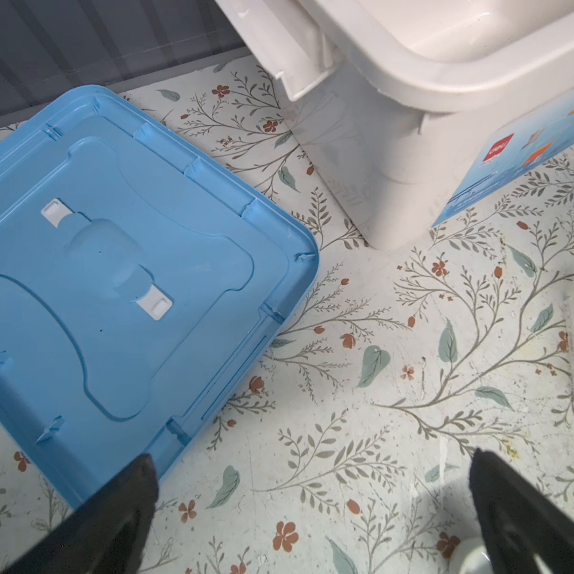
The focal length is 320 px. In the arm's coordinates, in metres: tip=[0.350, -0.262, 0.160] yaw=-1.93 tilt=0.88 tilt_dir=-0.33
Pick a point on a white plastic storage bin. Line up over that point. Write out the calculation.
White plastic storage bin: at (439, 94)
Spot straight below the gripper: (320, 452)
Offset right in the image ≈ 0.044 m
Offset up in the image ≈ 0.106 m
Image right, in the arm's axes = (cos(yaw), sin(yaw)) = (cos(-1.93), sin(-1.93)) = (-0.352, -0.936)
Image up, in the arm's axes = (-sin(yaw), cos(yaw)) = (0.936, -0.352)
Move = offset right * image right + offset up * image up = 0.044 * (-0.352, -0.936) + 0.106 * (0.936, -0.352) = (0.084, -0.078) m
New position = tip + move = (0.350, -0.262) + (0.084, -0.078) = (0.434, -0.340) m
Distance to move = sqrt(0.084^2 + (-0.078)^2) = 0.115 m
Lined up to begin with (within 0.02 m)? 0.115 >= 0.02, so no
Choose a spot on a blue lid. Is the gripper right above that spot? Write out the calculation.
Blue lid: at (101, 273)
Spot straight below the gripper: (320, 452)
Offset right in the image ≈ -0.186 m
Offset up in the image ≈ 0.131 m
Image right, in the arm's axes = (cos(yaw), sin(yaw)) = (cos(-1.93), sin(-1.93)) = (-0.352, -0.936)
Image up, in the arm's axes = (-sin(yaw), cos(yaw)) = (0.936, -0.352)
Move = offset right * image right + offset up * image up = -0.186 * (-0.352, -0.936) + 0.131 * (0.936, -0.352) = (0.188, 0.128) m
New position = tip + move = (0.350, -0.262) + (0.188, 0.128) = (0.538, -0.134) m
Distance to move = sqrt(0.188^2 + 0.128^2) = 0.227 m
Lined up (within 0.02 m)? 0.227 >= 0.02, so no
